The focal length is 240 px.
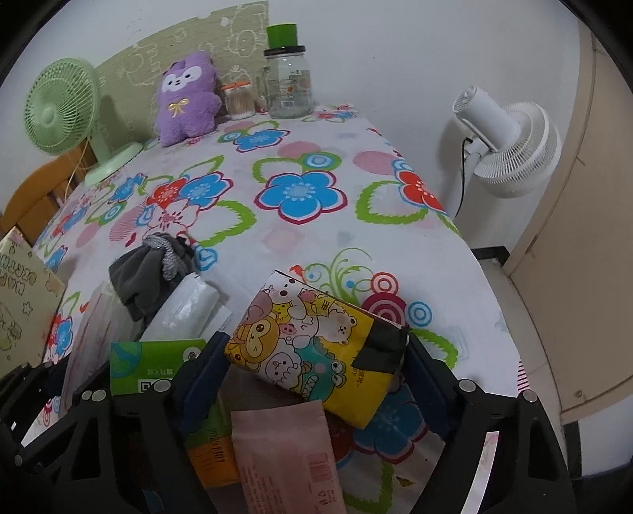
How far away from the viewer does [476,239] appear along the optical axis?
35.98 inches

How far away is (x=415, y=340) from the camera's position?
9.9 cm

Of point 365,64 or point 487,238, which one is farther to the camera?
point 487,238

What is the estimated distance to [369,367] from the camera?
92mm

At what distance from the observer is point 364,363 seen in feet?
0.303

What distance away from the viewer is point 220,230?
7.28 inches

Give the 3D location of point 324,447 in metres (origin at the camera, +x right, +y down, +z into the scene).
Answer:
(0.003, 0.064, 0.071)

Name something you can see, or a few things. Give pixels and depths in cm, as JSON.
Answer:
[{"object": "yellow cartoon tissue pack", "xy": [317, 348], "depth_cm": 9.7}, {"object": "pink packet", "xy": [285, 455], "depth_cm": 7.0}]

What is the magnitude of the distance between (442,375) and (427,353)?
1.5 centimetres

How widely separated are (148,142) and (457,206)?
2.688 ft

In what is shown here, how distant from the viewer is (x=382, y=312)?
0.433 ft

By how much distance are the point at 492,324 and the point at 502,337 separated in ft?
0.037

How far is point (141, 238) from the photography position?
19.2 centimetres

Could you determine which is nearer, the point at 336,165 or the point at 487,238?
the point at 336,165

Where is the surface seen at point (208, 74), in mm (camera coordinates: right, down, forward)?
(-207, -386, 326)

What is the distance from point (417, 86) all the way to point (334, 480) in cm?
69.6

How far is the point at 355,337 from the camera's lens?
9.9 cm

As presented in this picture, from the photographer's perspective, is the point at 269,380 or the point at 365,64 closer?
the point at 269,380
